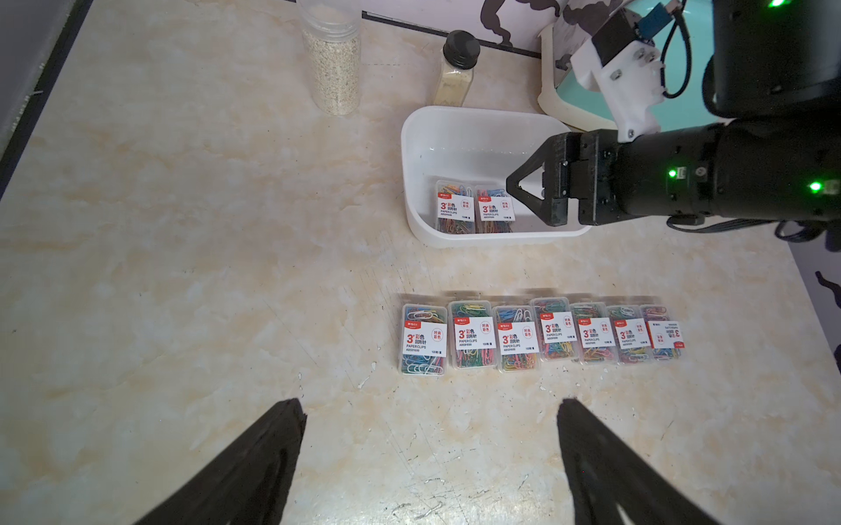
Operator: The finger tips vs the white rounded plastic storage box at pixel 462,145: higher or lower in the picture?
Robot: lower
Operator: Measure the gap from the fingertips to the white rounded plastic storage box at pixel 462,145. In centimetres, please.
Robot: 37.3 cm
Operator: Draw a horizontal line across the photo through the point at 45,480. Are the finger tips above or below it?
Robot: above
